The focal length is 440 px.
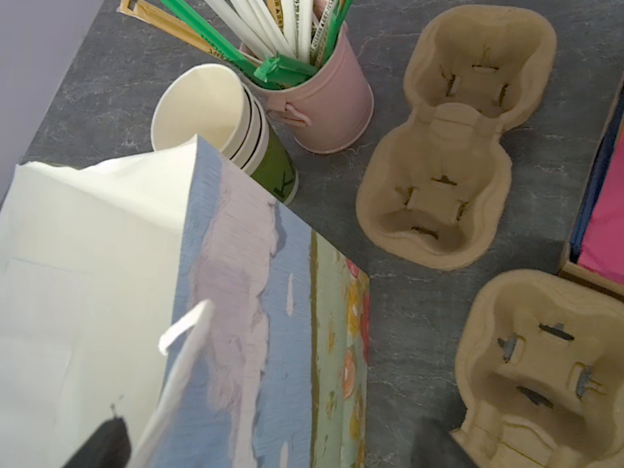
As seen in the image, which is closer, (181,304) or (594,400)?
(181,304)

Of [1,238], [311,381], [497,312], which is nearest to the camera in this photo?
[1,238]

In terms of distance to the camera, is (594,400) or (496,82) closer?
(594,400)

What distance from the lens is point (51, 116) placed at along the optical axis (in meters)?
0.645

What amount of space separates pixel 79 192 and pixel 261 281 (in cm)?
9.8

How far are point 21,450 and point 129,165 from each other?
0.131 meters

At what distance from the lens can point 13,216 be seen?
0.642ft

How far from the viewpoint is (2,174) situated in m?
0.689

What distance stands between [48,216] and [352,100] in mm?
276

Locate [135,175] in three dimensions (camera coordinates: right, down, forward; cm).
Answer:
(-7.7, -2.4, 18.2)

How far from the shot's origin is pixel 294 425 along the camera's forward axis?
232 mm

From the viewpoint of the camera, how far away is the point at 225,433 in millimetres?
170

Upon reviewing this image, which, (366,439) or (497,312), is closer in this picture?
(497,312)

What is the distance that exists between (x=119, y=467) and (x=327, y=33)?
0.308 meters

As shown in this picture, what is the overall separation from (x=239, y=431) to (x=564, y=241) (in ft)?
0.961

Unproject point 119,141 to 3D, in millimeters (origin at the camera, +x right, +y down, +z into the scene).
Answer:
(-265, -120, 570)

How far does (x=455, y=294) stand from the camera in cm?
37.7

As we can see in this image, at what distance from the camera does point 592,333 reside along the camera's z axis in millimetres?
324

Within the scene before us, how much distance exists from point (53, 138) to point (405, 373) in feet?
1.916

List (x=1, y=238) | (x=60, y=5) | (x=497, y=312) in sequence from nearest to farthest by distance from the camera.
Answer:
(x=1, y=238), (x=497, y=312), (x=60, y=5)

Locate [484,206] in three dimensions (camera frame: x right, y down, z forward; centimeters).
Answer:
(12.3, -2.0, 33.5)

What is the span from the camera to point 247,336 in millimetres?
185

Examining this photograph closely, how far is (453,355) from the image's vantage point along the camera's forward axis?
36.7 cm
